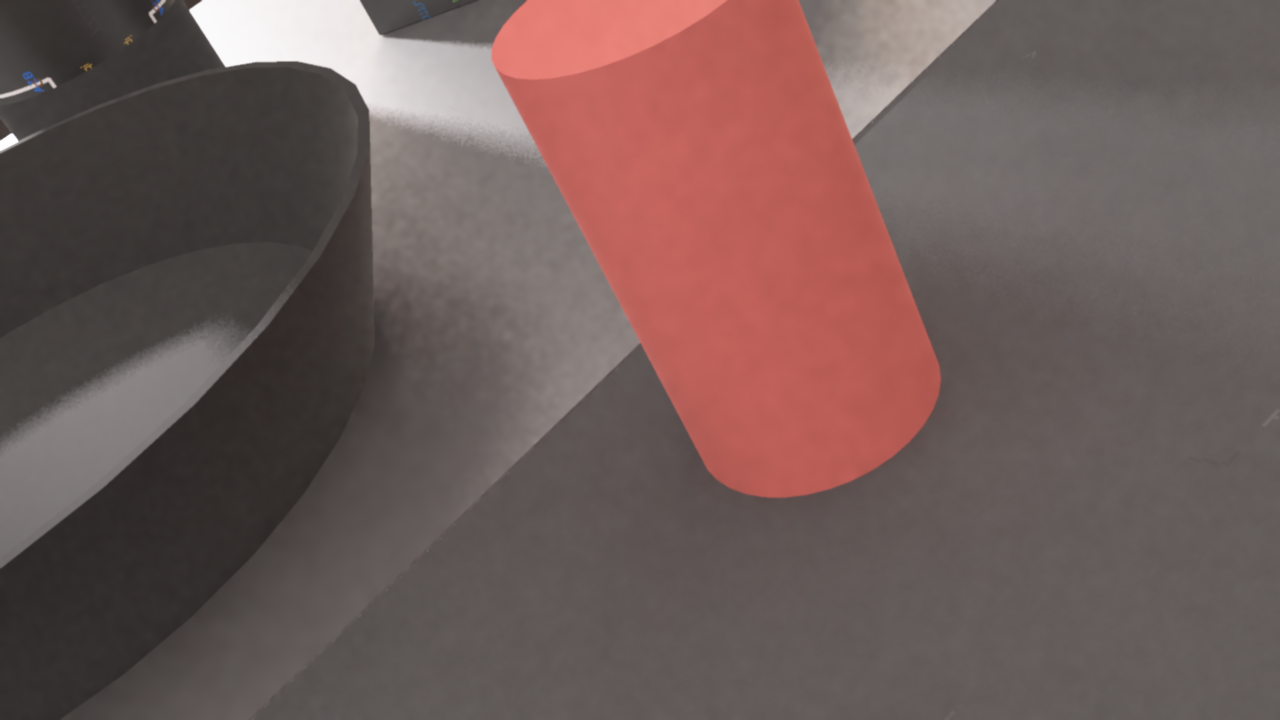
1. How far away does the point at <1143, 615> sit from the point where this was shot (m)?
0.196 m.
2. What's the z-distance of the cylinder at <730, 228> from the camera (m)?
0.211 m.
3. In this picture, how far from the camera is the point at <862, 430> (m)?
0.235 m.
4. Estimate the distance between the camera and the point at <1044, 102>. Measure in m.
0.305 m.
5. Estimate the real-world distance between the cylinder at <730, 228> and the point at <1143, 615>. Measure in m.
0.078 m.
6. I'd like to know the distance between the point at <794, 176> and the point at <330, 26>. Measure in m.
0.380 m.
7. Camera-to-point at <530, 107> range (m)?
0.209 m.
